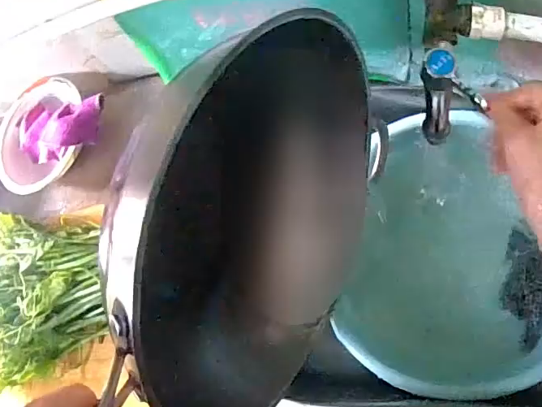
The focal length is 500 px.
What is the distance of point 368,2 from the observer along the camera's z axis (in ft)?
1.594

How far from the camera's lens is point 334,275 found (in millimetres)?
524

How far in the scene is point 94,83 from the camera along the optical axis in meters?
0.670

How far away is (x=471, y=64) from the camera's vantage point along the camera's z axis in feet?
1.677

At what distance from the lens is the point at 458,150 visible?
1.907ft
